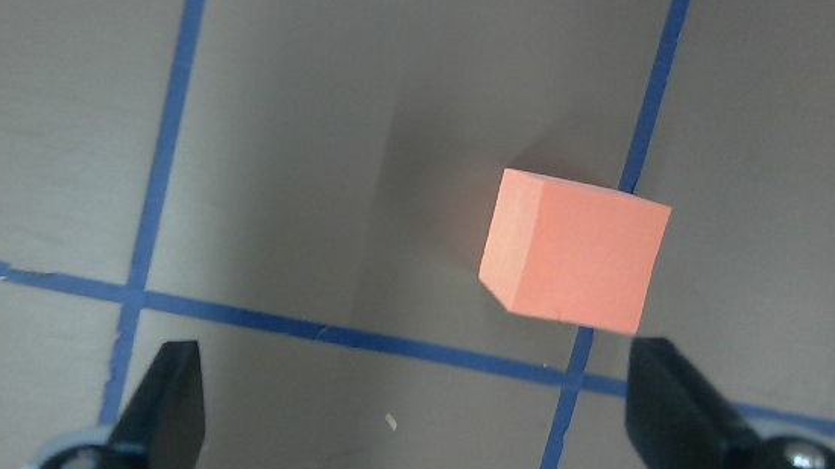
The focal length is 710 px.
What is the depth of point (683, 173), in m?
0.38
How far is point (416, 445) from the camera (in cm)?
39.4
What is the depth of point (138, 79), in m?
0.36
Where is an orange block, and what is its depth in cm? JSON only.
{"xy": [573, 248], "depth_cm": 32.4}
